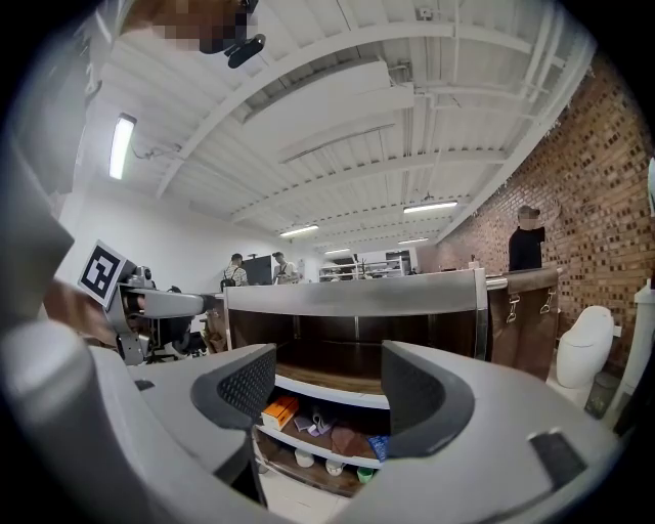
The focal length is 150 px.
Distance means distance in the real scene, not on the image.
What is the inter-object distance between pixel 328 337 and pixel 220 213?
4011 mm

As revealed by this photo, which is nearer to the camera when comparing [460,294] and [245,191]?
[460,294]

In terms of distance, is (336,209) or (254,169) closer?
(254,169)

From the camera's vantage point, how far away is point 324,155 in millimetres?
2044

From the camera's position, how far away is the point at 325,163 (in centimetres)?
222.1

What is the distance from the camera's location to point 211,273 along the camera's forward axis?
2986mm

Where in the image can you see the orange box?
(278, 412)

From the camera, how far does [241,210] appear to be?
333.9cm

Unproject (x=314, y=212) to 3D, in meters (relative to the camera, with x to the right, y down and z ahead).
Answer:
(-0.415, -1.377, 4.007)

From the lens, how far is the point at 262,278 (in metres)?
3.08

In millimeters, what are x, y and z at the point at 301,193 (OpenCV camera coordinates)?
(-544, -1320, 2748)

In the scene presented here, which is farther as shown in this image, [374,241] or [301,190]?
[374,241]

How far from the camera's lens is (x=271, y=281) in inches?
117.95

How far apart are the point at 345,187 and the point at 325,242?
2270 millimetres

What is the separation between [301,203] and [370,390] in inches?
144.06

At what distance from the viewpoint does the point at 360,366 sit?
0.49 metres

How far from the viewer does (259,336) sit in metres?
0.63

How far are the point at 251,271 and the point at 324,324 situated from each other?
2945 millimetres
